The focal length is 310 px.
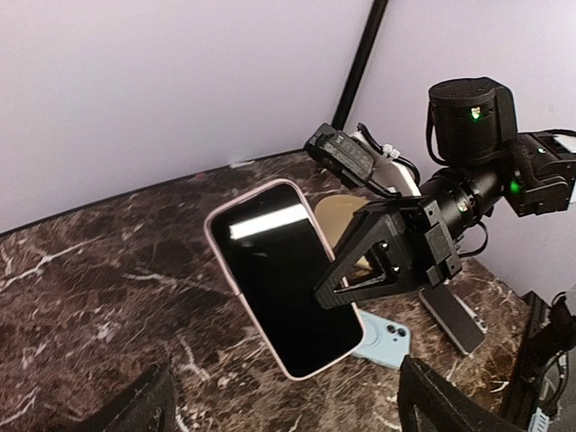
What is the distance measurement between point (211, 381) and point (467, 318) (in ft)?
1.422

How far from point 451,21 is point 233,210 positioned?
0.737 m

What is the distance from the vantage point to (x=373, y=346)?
1.282ft

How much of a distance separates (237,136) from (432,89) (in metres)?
0.505

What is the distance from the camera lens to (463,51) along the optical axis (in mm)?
574

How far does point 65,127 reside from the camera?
392 mm

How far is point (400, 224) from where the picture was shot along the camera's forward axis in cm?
21.5

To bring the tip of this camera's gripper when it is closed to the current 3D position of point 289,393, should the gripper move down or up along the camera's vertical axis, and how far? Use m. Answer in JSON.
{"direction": "down", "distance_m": 0.156}

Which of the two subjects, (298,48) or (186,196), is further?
(298,48)

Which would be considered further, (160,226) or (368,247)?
(160,226)

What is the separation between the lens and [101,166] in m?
0.483

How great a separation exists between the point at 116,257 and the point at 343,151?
1.205ft

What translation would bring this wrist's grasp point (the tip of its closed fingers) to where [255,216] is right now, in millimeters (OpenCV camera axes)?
(-20, -55, 122)

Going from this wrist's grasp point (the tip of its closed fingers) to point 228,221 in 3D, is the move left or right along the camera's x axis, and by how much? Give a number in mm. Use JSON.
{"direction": "left", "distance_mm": 39}

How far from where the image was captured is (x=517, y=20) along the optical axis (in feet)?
1.454

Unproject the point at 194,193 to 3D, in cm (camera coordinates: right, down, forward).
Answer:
(-16.5, -4.7, 57.6)

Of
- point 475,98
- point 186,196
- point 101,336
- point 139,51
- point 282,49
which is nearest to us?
point 475,98

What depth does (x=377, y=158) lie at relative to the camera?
0.220m

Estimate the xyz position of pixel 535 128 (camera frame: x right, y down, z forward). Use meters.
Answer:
(0.563, -0.197, 0.502)

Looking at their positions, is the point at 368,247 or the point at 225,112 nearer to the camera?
the point at 368,247

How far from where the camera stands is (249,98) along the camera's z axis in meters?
0.630

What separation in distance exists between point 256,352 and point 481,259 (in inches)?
25.72

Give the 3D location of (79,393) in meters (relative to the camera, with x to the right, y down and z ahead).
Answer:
(-0.225, 0.197, 0.255)

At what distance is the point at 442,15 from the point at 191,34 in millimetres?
593

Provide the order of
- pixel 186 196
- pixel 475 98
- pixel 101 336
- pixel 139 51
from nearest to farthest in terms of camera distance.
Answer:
pixel 475 98, pixel 101 336, pixel 139 51, pixel 186 196

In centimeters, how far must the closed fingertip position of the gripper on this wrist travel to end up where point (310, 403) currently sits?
28.7

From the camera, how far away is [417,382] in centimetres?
7.6
